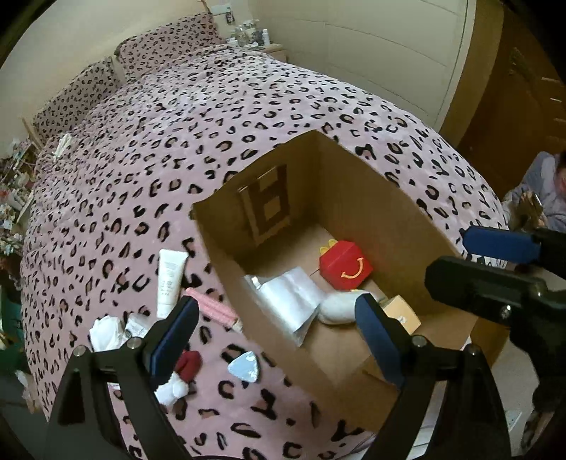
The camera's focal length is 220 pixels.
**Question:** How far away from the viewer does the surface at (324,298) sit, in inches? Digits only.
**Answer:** 9.7

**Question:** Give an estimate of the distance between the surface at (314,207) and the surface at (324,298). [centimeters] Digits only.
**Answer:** 13.3

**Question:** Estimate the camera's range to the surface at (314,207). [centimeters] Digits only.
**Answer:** 31.4

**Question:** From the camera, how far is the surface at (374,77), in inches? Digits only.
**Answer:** 34.9

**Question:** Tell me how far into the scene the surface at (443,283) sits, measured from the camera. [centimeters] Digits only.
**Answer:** 6.7

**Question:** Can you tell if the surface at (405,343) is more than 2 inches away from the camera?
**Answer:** yes

